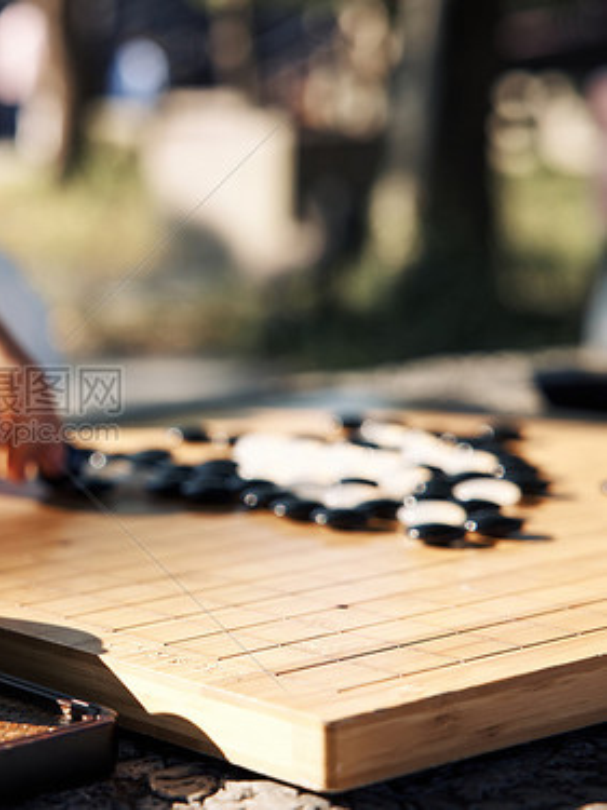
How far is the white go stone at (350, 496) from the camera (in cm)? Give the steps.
Edge pixels: (321, 496), (380, 496)
Physical size ≈ 2.2 cm
Size in pixels = 380 − 321 = 59 px
Focal length ≈ 3980 px
Depth = focal length × physical size / size in pixels = 3980 × 2.2 / 59 = 148.4 cm
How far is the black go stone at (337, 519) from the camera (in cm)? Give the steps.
Edge pixels: (312, 518), (369, 520)
Physical size ≈ 2.0 cm
Size in pixels = √((369 − 312)² + (520 − 518)²) = 57 px
Depth = focal length × physical size / size in pixels = 3980 × 2.0 / 57 = 139.6 cm
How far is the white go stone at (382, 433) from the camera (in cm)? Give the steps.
Edge pixels: (358, 432), (406, 438)
Physical size ≈ 2.0 cm
Size in pixels = √((406 − 358)² + (438 − 432)²) = 48 px
Depth = focal length × physical size / size in pixels = 3980 × 2.0 / 48 = 165.8 cm
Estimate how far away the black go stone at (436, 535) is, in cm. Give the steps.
Edge pixels: (405, 531), (465, 537)
Physical size ≈ 2.1 cm
Size in pixels = √((465 − 405)² + (537 − 531)²) = 60 px
Depth = focal length × physical size / size in pixels = 3980 × 2.1 / 60 = 139.3 cm
